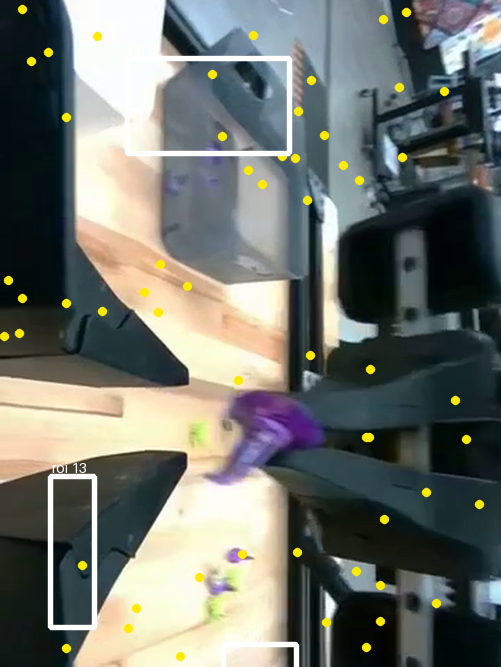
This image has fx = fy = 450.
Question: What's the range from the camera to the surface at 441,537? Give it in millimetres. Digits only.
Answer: 121

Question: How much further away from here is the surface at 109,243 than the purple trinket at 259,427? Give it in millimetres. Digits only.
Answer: 260

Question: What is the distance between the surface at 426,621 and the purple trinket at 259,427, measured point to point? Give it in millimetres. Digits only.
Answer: 104

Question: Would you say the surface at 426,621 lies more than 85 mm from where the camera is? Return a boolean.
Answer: True

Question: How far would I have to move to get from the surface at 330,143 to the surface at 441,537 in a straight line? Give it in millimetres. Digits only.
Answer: 3626

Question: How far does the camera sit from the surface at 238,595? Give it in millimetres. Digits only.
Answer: 433

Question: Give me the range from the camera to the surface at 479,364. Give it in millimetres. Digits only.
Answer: 135

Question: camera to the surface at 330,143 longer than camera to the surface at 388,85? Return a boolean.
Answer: False

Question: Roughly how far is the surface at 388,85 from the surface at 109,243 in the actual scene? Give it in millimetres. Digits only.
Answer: 5681

